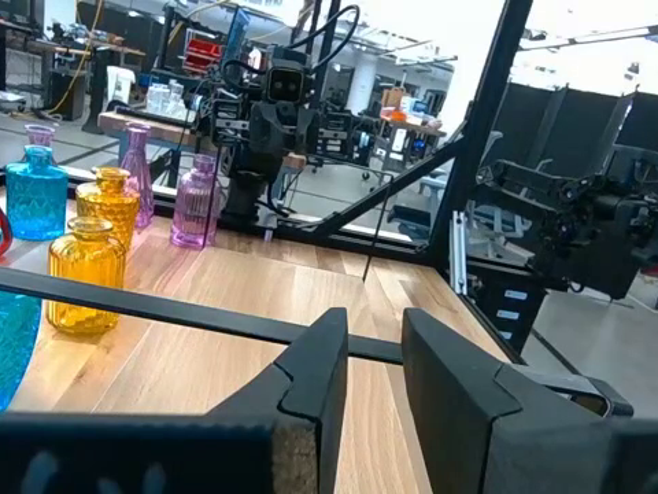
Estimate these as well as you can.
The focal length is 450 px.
1. How much further from the camera does the spot at (598,312) appear to be than the spot at (240,137)?
around 123.8 inches
2. Estimate depth: the spot at (232,288).
around 17.7 inches
3. What's the distance from my viewpoint to the spot at (278,69)?
around 22.6 inches
4. I'd like the distance from the camera to the spot at (248,67).
around 23.6 inches
5. Give me the depth of the spot at (48,51).
around 190.2 inches
6. How far off is the spot at (557,73) from whoever took this picture?
around 163.6 inches
